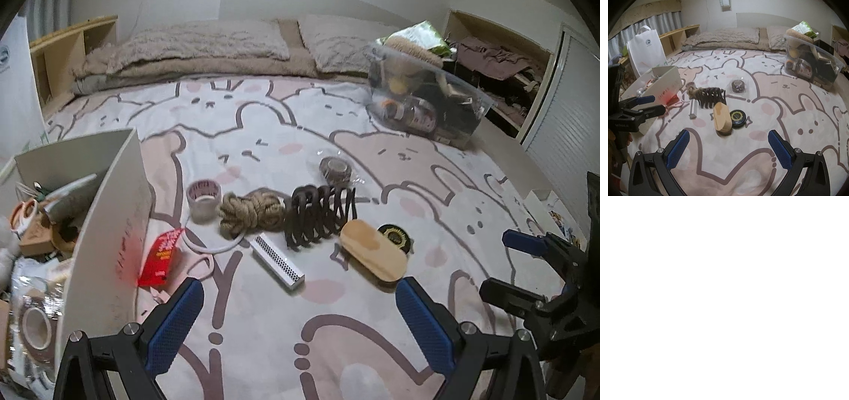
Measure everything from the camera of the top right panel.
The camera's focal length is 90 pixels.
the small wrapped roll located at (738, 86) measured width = 2 inches
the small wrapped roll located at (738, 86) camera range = 13 inches
